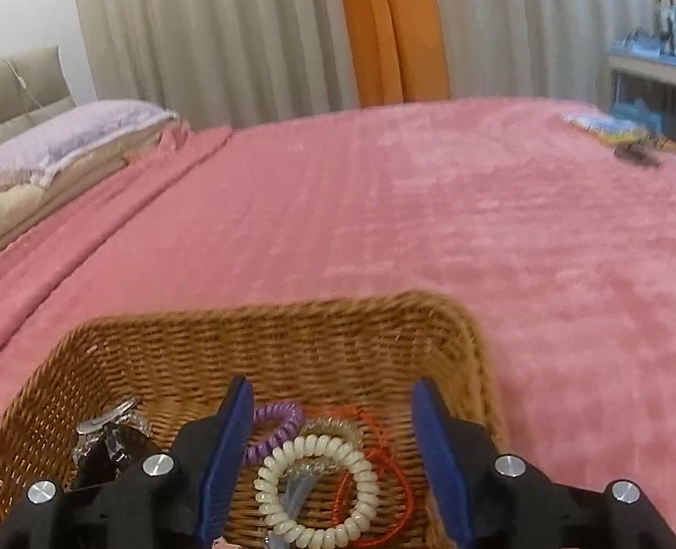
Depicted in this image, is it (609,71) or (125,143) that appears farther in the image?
(609,71)

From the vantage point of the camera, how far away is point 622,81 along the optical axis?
4.865 feet

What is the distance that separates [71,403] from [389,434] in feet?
0.728

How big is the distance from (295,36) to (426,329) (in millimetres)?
1797

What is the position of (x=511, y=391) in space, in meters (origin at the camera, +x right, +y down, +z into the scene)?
(0.107, 0.072, 0.228)

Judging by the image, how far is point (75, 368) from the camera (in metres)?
0.251

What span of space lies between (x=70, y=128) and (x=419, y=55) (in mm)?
1443

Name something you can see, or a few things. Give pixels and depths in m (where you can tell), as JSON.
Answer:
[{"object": "cream spiral coil hair tie", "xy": [316, 492]}, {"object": "thin red cord bracelet", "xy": [391, 475]}, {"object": "purple spiral coil hair tie", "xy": [280, 434]}, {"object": "pink textured blanket", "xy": [569, 270], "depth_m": 0.323}]

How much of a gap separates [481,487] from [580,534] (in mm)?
25

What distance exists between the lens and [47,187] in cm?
70.0

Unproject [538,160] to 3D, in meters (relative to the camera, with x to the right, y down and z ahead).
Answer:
(0.327, -0.188, 0.591)

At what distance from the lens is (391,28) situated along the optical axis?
61.16 inches

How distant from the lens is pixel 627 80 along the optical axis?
147.4 centimetres

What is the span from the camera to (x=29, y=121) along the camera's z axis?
114.9 cm

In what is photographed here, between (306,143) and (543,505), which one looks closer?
(543,505)

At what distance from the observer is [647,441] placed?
169 millimetres

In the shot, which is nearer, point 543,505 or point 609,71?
point 543,505

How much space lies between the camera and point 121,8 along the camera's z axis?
157.2cm
